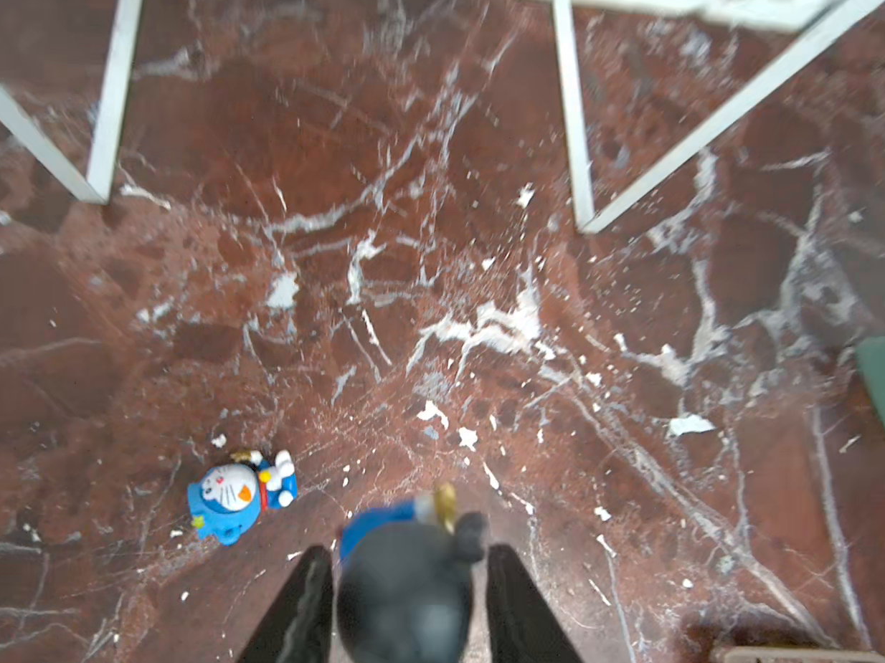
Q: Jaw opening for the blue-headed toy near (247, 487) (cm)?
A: For the blue-headed toy near (247, 487), the width is 2.6 centimetres.
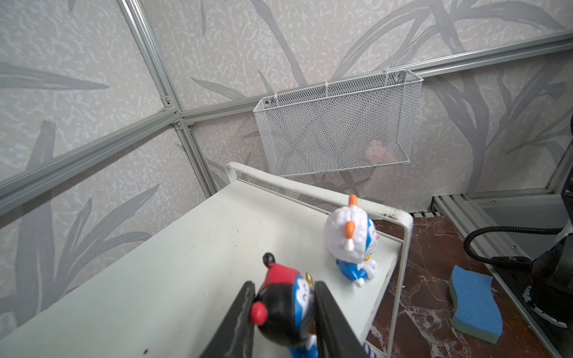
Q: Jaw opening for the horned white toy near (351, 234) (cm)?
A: For the horned white toy near (351, 234), the width is 2.6 centimetres.
